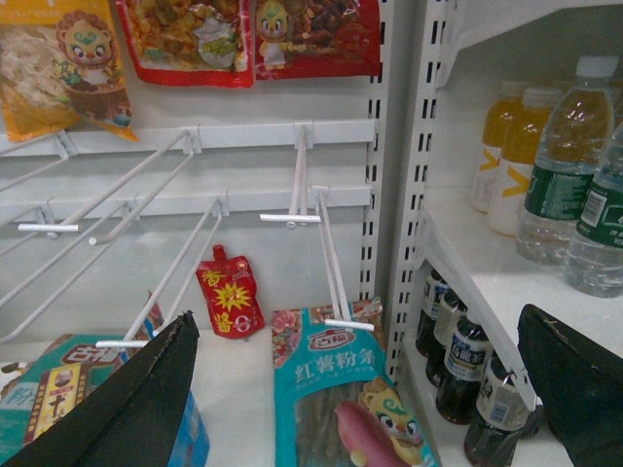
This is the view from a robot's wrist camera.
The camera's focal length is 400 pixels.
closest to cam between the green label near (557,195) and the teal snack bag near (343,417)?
Going with the green label.
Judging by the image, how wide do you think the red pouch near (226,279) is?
3.5 in
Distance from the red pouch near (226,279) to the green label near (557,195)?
~19.2 in
